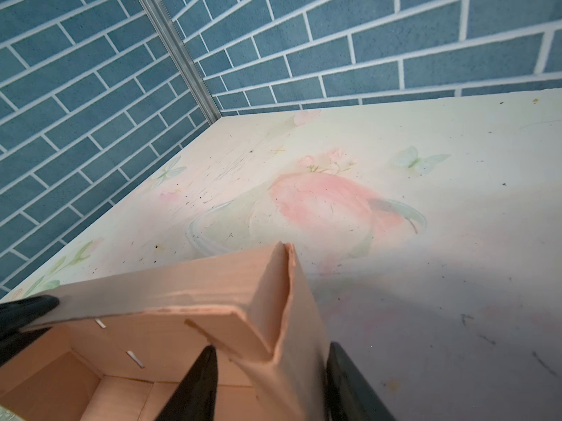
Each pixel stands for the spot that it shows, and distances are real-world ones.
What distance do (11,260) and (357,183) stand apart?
26.33 inches

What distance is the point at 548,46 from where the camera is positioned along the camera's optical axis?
235mm

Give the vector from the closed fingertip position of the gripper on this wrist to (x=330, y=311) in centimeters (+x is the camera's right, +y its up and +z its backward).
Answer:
(4.1, -1.3, -7.7)

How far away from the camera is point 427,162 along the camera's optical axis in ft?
0.777

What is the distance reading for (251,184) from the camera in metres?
0.339

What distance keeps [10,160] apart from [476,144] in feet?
2.354

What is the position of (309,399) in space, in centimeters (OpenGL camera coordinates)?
(0.9, -5.7, -7.5)

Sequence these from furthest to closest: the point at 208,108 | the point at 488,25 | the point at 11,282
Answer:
the point at 208,108 > the point at 11,282 > the point at 488,25

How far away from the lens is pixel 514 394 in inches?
4.40

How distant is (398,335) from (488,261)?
0.242ft

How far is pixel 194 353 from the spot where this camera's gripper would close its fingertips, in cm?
6.3

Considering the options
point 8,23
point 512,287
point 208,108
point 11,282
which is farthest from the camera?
point 208,108

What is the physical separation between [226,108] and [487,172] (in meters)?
0.590

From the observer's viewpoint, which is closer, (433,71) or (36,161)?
(433,71)

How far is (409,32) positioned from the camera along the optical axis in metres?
0.291

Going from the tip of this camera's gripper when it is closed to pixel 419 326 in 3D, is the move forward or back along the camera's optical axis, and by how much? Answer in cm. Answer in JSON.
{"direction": "forward", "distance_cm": 5.2}

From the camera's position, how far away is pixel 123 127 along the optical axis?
1.786ft

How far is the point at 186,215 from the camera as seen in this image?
34.7 cm

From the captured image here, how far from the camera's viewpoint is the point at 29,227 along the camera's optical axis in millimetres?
458

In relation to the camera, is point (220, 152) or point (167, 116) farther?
point (167, 116)

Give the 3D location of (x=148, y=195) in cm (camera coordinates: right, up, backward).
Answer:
(-27.1, 2.7, -46.9)

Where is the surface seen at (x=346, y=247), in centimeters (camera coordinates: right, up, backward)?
(5.5, -3.0, -20.3)

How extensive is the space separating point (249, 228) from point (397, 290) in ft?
0.524

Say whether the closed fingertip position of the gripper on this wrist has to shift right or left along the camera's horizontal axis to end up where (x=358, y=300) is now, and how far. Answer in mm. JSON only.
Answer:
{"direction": "right", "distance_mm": 60}

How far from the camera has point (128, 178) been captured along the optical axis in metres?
0.570

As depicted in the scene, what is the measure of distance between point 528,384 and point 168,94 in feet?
2.375

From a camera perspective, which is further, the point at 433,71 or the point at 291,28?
the point at 291,28
